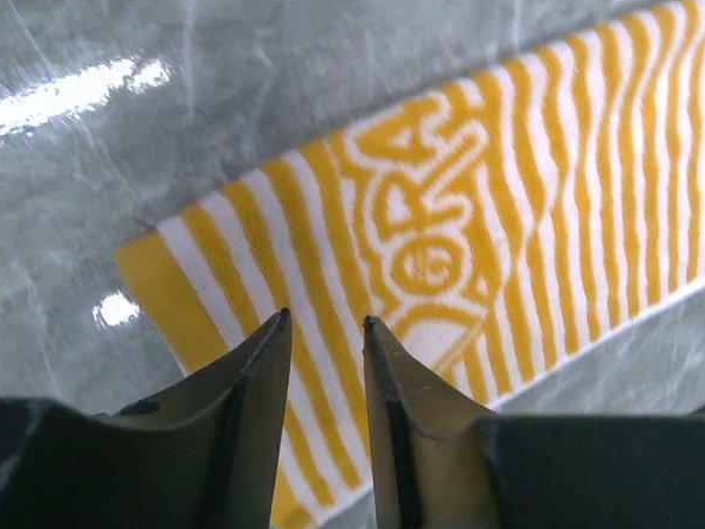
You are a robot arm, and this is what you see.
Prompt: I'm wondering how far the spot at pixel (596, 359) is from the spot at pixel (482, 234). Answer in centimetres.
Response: 13.8 centimetres

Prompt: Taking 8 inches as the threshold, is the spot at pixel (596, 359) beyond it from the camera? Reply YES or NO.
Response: YES

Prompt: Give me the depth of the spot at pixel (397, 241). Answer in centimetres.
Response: 20.4 centimetres

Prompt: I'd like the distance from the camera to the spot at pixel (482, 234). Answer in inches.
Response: 8.6 inches

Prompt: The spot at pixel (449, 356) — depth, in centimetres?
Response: 23.1 centimetres

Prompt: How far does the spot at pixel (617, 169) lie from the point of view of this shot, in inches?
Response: 9.4 inches

